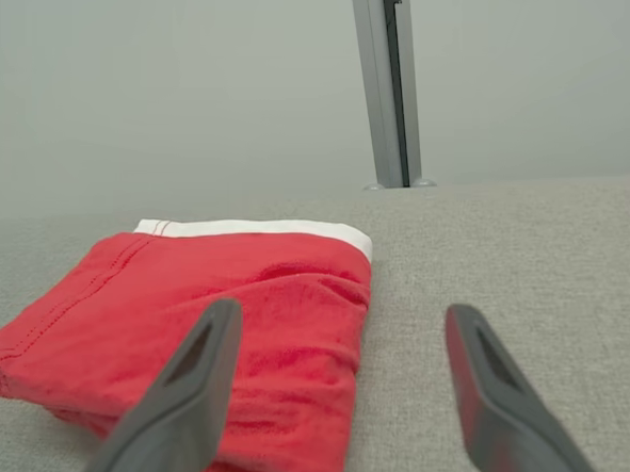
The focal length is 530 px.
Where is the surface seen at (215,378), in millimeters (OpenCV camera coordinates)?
(-17, 24, 86)

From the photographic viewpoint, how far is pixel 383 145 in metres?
0.704

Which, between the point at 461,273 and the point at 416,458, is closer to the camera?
the point at 416,458

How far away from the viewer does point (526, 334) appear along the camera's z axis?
0.233m

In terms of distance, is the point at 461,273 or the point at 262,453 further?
the point at 461,273

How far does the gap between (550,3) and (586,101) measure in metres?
0.120

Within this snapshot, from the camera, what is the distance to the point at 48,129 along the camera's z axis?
2.713 feet

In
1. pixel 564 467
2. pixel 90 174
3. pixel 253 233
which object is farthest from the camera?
pixel 90 174

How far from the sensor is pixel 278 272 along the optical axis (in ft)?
0.805

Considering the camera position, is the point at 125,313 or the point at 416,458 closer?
the point at 416,458

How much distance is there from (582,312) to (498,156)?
0.468 meters

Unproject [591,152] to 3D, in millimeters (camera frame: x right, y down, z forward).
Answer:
(345, -105, 639)

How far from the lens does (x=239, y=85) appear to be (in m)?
0.711

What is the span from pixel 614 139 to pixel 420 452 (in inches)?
22.83

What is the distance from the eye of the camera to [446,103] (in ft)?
2.164

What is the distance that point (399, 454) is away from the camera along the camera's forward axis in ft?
0.628

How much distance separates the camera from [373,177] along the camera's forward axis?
728mm

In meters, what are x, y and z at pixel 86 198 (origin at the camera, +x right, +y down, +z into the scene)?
(-0.371, -0.059, 0.877)

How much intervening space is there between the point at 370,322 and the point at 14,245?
1.149 feet

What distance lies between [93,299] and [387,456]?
14.5 centimetres

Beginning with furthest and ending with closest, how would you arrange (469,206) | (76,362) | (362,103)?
(362,103) > (469,206) > (76,362)

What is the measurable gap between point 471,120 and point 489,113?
23 millimetres

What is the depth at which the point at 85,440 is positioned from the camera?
22.9 centimetres
